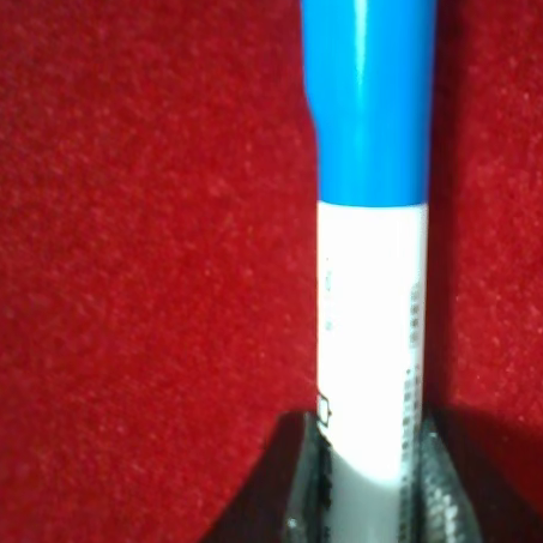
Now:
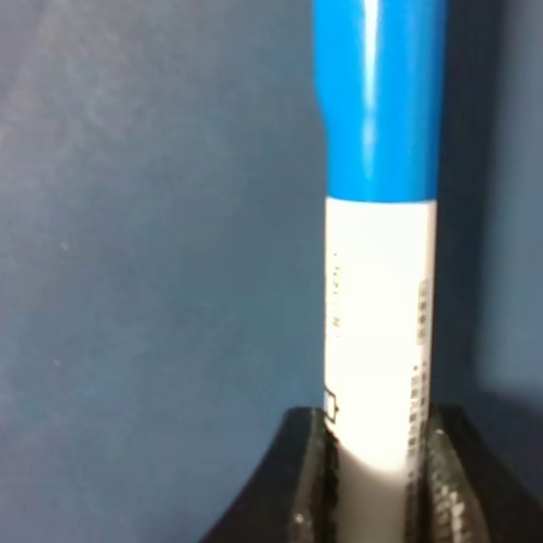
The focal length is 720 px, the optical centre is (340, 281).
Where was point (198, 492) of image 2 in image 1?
out of view
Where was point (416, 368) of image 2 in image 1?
moved
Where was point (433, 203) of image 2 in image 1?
moved
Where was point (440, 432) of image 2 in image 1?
on the gripper
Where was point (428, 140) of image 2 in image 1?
moved
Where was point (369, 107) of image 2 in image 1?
moved
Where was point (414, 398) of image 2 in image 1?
moved
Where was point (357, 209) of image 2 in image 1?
moved
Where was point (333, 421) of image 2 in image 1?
moved
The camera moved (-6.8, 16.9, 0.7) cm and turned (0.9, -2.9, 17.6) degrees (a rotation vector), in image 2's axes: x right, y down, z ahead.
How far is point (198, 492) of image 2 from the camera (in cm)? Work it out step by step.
Same point in image 1: out of view, so can't triangulate
Estimated depth ≈ 13.8 cm
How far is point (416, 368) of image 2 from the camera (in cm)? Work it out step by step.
Same point in image 1: it moved, so can't triangulate
Estimated depth ≈ 9.9 cm
